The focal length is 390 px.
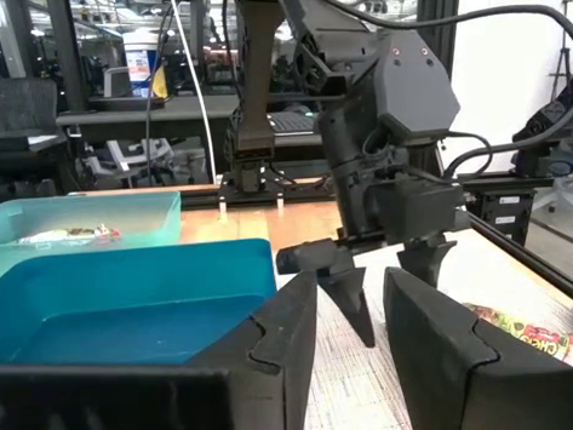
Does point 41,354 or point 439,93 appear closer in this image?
point 439,93

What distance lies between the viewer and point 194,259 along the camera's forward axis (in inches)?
17.74

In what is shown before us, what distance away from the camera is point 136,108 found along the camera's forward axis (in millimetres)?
1169

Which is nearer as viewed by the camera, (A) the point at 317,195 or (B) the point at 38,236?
(B) the point at 38,236

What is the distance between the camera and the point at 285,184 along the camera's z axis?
0.854m

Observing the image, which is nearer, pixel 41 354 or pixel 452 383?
pixel 452 383

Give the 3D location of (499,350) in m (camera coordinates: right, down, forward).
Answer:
(0.034, 0.022, 0.059)

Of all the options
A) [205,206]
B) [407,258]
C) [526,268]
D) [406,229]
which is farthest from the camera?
[205,206]

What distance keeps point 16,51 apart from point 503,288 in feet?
12.745

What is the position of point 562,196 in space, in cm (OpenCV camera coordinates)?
(236.1, -15.6, 315.8)

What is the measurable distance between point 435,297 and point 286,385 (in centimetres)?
4.0

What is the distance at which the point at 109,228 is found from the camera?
67.5cm

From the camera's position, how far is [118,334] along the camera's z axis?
412mm

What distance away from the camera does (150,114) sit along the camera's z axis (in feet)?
3.598

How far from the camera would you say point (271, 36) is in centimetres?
56.3

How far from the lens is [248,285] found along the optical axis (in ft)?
1.536

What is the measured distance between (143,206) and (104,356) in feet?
1.125

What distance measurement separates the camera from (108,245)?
47.9 cm

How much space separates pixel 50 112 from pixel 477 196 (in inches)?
125.16

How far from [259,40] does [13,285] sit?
1.409ft

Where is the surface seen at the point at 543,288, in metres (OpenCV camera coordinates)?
(0.324, 0.093, 0.466)

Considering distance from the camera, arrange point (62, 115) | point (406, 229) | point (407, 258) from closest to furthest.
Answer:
point (406, 229) → point (407, 258) → point (62, 115)

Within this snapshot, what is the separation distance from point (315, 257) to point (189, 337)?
6.93 inches
